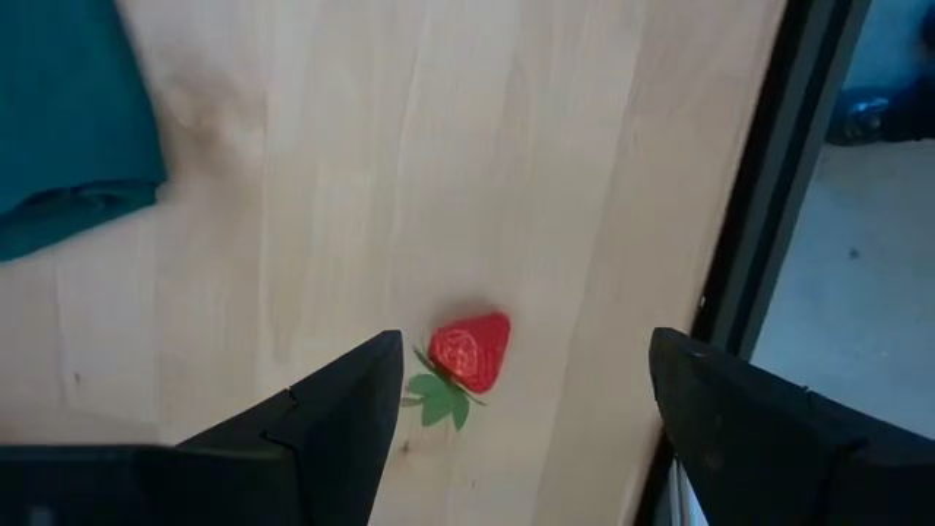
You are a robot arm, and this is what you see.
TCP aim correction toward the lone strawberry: 1.1 cm left, then 4.1 cm down
